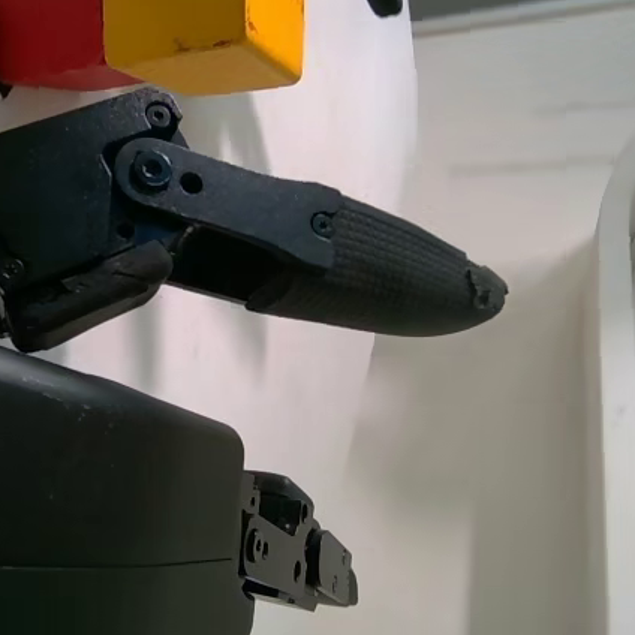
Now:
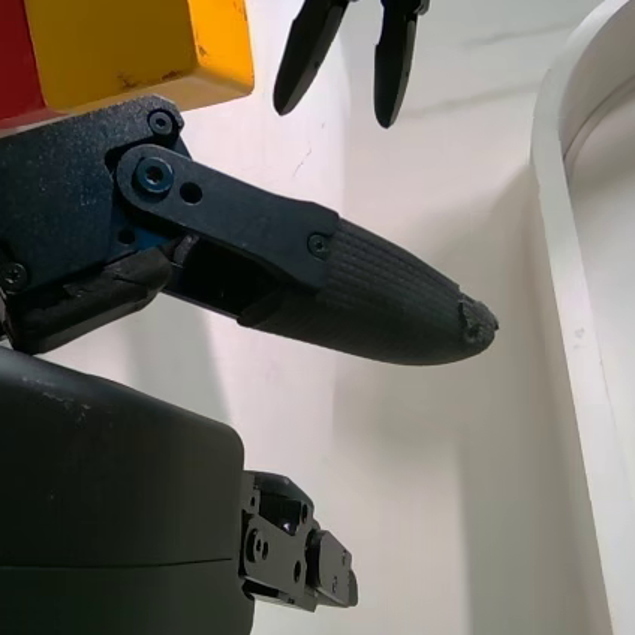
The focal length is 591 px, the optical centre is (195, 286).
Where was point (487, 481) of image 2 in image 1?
[502, 554]
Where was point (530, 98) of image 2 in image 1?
[606, 169]
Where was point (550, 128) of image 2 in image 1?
[619, 201]
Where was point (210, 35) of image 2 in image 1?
[261, 13]
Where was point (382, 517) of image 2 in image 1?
[386, 571]
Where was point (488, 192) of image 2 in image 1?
[547, 260]
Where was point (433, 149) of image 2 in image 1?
[496, 209]
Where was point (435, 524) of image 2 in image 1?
[440, 589]
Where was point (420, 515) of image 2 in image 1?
[425, 577]
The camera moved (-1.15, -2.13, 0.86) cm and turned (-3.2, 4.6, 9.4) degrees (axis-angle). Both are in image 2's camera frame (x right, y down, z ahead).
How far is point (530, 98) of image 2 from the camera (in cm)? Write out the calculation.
Same point in image 1: (606, 169)
Lens distortion: too large to triangulate
Estimated depth ≈ 86.5 cm
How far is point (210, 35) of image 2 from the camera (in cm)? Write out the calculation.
Same point in image 1: (261, 13)
Lens distortion: small
Corrected for the turn = (261, 13) rotated by (3.2, -4.6, -9.4) degrees = (165, -31)
Disparity in y = -31 - 35 = -66 px
Pixels from centre = -31 - 286 = -317 px
Depth = (focal length * move down - pixels from centre * move ahead) / disparity = (591 * (-2.13) - (-317) * 0.86) / (-66) = (-1258.83 - (-272.62)) / (-66) = -986.21 / (-66) = 14.9 cm
